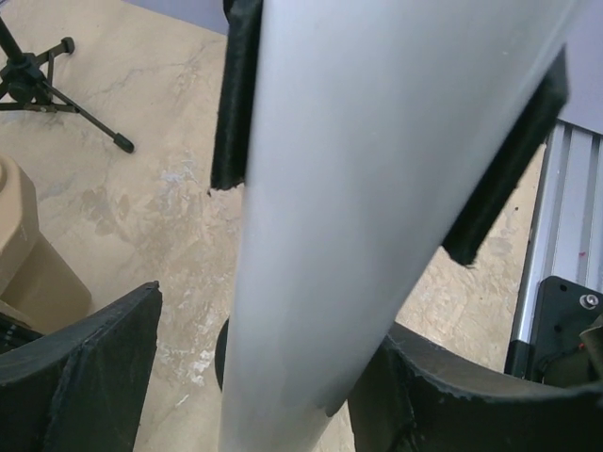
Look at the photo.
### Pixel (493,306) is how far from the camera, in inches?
14.6 inches.

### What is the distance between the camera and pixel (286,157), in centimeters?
5.6 centimeters.

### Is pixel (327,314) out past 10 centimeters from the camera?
No.

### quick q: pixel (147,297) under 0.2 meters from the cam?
Yes.

